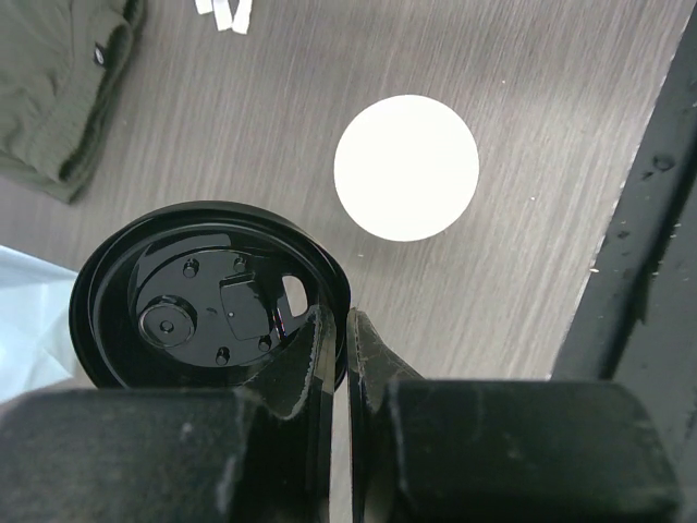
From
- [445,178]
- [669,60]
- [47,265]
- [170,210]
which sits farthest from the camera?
[47,265]

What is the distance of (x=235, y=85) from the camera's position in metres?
0.382

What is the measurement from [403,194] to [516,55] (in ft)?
0.542

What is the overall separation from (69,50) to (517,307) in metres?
0.447

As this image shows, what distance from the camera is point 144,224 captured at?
0.442 ft

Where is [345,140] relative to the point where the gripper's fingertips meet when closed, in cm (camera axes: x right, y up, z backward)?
(0.1, 9.6, -12.0)

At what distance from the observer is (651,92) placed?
0.307 m

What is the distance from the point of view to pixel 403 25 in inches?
13.55

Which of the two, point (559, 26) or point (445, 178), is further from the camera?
point (559, 26)

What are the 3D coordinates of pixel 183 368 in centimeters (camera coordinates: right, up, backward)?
(-5.9, -3.7, -15.0)

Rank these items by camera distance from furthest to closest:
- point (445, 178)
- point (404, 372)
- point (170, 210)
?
point (445, 178) > point (170, 210) > point (404, 372)

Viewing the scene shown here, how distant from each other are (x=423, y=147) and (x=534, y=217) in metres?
0.129

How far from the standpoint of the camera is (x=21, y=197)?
1.465 feet

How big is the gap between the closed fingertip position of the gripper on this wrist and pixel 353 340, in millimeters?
41

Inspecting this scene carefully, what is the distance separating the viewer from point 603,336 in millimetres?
333

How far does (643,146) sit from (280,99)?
29.2 cm

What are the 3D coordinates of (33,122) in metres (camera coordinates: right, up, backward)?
(-0.298, 0.133, -0.398)

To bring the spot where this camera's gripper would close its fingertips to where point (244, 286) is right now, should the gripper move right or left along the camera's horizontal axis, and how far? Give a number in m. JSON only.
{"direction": "left", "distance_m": 0.033}

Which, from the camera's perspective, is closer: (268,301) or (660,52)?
(268,301)

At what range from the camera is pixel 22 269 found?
40.3 centimetres

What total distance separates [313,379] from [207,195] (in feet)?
1.135

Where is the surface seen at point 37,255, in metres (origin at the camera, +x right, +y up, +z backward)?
(-0.329, 0.009, -0.446)

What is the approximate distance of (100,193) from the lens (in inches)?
16.63

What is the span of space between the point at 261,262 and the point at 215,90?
303 millimetres

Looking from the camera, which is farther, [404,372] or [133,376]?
[133,376]

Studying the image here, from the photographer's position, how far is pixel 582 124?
31.9cm

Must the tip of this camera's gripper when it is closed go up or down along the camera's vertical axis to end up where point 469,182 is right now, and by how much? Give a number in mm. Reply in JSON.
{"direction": "up", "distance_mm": 66}
